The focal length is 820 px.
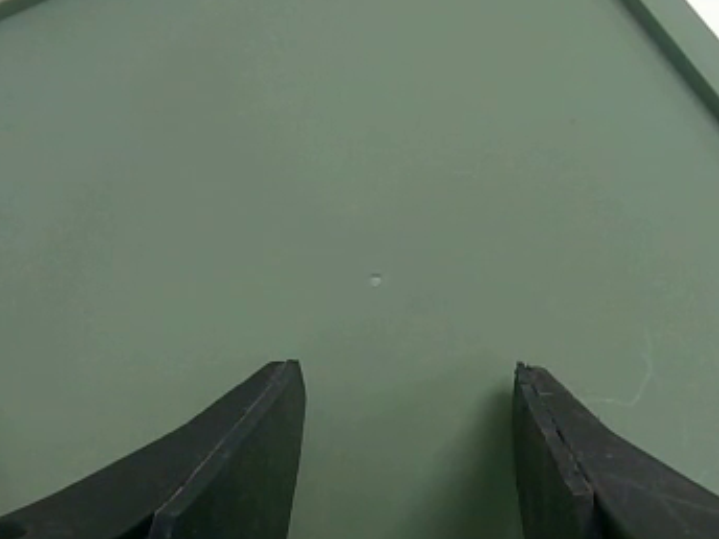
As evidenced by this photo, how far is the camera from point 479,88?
0.171 meters

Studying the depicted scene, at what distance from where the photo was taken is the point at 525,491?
13.3 centimetres

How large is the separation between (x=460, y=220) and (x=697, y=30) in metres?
0.067

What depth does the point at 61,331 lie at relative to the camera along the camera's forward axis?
0.159 metres

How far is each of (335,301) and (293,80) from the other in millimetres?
50

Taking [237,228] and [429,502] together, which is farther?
[237,228]

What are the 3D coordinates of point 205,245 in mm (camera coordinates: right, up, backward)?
(-30, 5, -163)

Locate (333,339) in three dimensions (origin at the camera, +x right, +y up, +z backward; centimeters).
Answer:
(-0.5, -1.3, -15.5)

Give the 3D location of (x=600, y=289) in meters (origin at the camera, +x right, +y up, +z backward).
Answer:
(0.046, -0.004, -0.154)

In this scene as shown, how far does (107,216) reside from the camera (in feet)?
0.548

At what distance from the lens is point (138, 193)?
168 millimetres

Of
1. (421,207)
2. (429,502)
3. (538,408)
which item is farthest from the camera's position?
(421,207)

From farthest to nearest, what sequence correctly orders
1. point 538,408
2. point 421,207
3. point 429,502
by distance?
1. point 421,207
2. point 429,502
3. point 538,408

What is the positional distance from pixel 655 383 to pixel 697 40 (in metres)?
0.075

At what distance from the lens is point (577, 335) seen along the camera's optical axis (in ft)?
0.496

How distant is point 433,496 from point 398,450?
0.034 feet

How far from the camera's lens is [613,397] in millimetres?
147

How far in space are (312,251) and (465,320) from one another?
33mm

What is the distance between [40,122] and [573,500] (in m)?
0.138

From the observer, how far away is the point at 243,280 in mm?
160

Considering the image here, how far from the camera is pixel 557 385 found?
128 mm

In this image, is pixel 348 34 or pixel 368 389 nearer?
pixel 368 389
